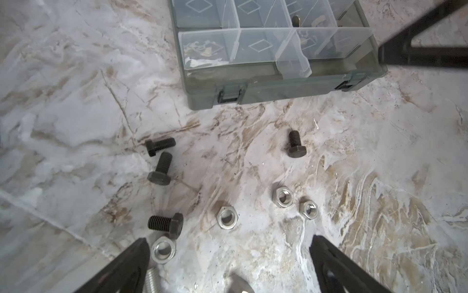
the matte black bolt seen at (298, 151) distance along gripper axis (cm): 13.0
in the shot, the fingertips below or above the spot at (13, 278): above
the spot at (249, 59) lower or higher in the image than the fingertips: higher
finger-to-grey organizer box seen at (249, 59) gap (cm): 23.5
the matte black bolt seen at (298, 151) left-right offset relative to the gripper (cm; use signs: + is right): 8.8
